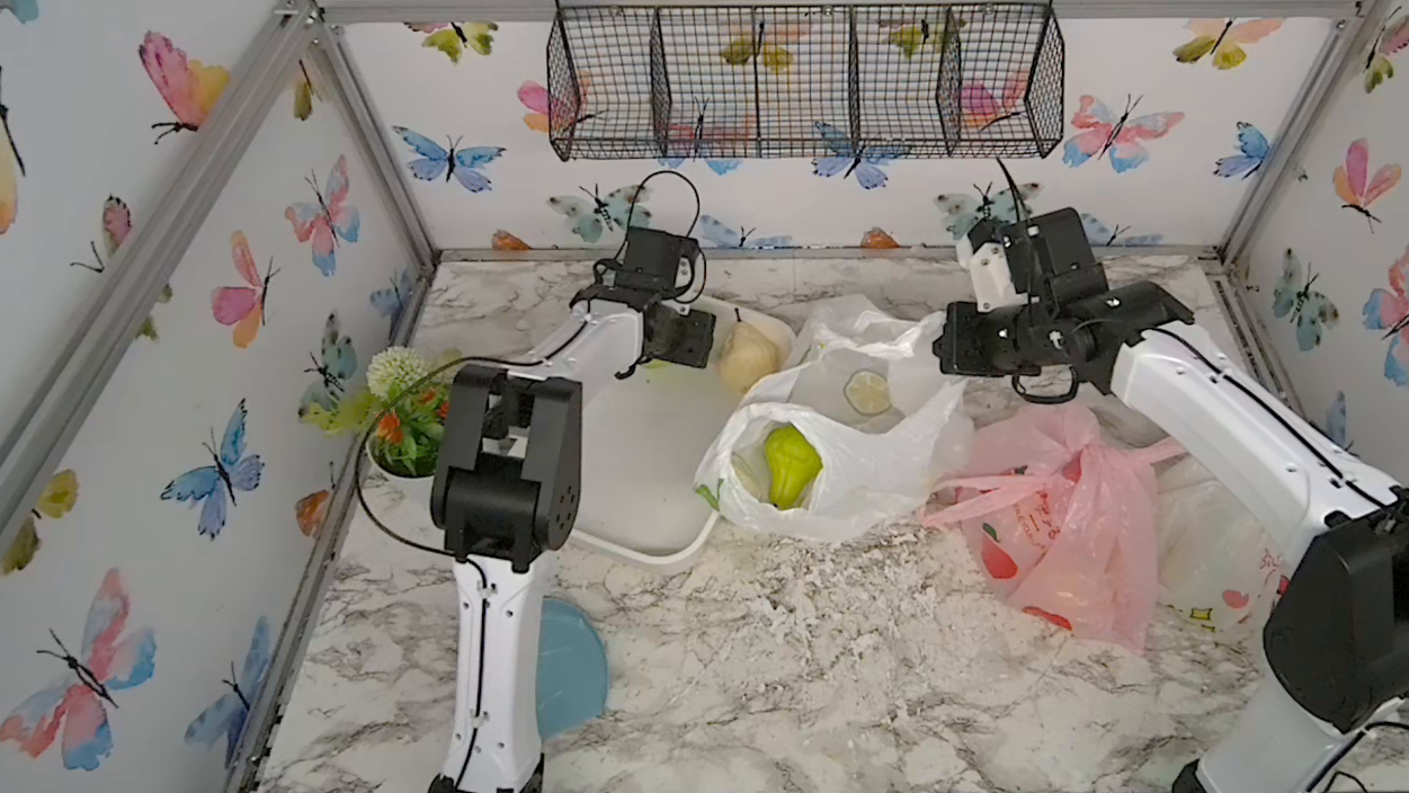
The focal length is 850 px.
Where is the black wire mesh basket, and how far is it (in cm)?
(622, 72), 100.2 cm
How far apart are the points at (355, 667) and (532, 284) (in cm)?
53.7
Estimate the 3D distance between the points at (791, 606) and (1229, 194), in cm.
83.1
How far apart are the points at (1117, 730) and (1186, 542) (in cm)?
19.8
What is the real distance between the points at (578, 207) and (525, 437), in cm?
63.1
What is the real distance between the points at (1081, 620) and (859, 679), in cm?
22.7
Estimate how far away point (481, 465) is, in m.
0.620
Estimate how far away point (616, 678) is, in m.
0.858
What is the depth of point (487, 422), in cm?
61.2
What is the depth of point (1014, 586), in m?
0.878
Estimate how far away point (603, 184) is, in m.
1.192
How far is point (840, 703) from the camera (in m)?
0.844
